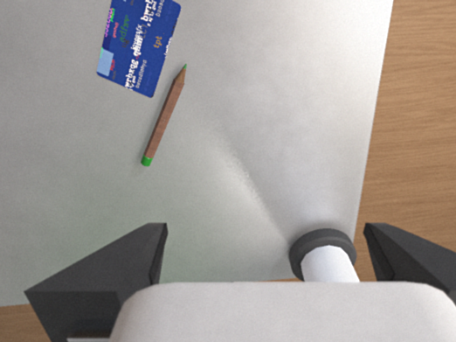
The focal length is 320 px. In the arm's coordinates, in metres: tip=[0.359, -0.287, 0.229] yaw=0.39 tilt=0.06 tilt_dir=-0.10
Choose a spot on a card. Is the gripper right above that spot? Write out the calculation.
Card: at (137, 43)
Spot straight below the gripper: (237, 75)
Offset right in the picture ≈ -0.089 m
Offset up in the picture ≈ 0.029 m
Picture right, in the arm's axes = (cos(yaw), sin(yaw)) = (cos(0.39), sin(0.39)) = (0.925, 0.380)
Picture up, in the arm's axes = (-sin(yaw), cos(yaw)) = (-0.380, 0.925)
Move = offset right * picture right + offset up * picture up = -0.089 * (0.925, 0.380) + 0.029 * (-0.380, 0.925) = (-0.093, -0.007) m
Goal = tip + move = (0.359, -0.287) + (-0.093, -0.007) = (0.266, -0.294) m
Length of the move = sqrt((-0.093)^2 + (-0.007)^2) = 0.093 m
Lined up (within 0.02 m)? 0.093 >= 0.02, so no
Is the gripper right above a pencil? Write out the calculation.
Pencil: at (163, 117)
Spot straight below the gripper: (237, 75)
Offset right in the picture ≈ -0.073 m
Offset up in the picture ≈ -0.036 m
Picture right, in the arm's axes = (cos(yaw), sin(yaw)) = (cos(0.39), sin(0.39)) = (0.925, 0.380)
Picture up, in the arm's axes = (-sin(yaw), cos(yaw)) = (-0.380, 0.925)
Move = offset right * picture right + offset up * picture up = -0.073 * (0.925, 0.380) + (-0.036) * (-0.380, 0.925) = (-0.054, -0.061) m
Goal = tip + move = (0.359, -0.287) + (-0.054, -0.061) = (0.305, -0.348) m
Length of the move = sqrt((-0.054)^2 + (-0.061)^2) = 0.081 m
Lined up (within 0.02 m)? 0.081 >= 0.02, so no
